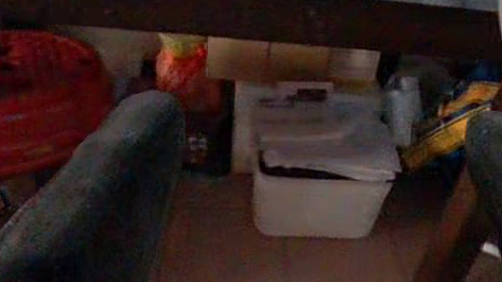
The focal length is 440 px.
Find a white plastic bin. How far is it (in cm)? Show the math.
Position in the image: (292, 207)
Opposite edges: (255, 195), (376, 217)
Size in the image = sqrt((376 - 255)^2 + (217 - 195)^2) = 123 px
Actual size: about 29.2 cm
Depth = focal length * actual size / size in the image = 440 * 29.2 / 123 = 104.5 cm
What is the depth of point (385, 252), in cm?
107.0
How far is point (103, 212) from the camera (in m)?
0.064
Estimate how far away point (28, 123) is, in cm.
65.7
